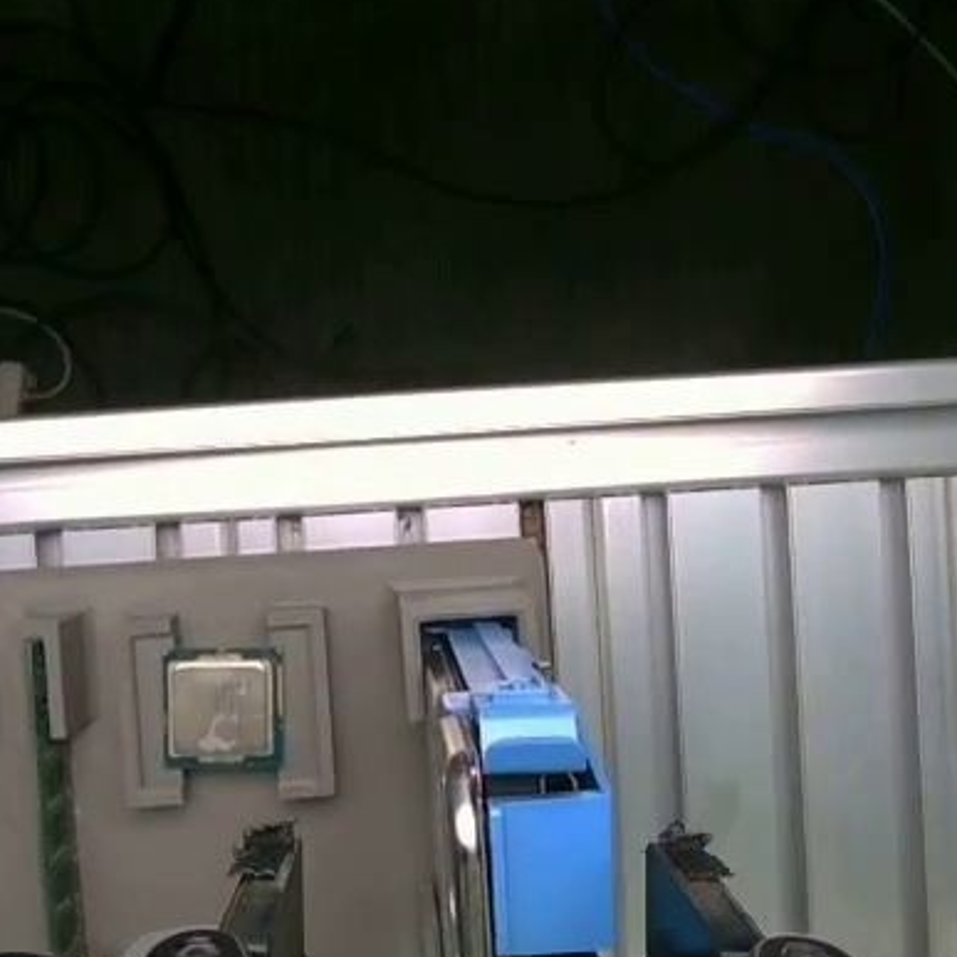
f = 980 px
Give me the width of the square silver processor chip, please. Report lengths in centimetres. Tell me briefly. 3 centimetres
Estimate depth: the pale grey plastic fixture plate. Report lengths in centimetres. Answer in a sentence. It's 31 centimetres away.
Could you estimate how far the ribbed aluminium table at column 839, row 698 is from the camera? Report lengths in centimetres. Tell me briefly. Approximately 32 centimetres.
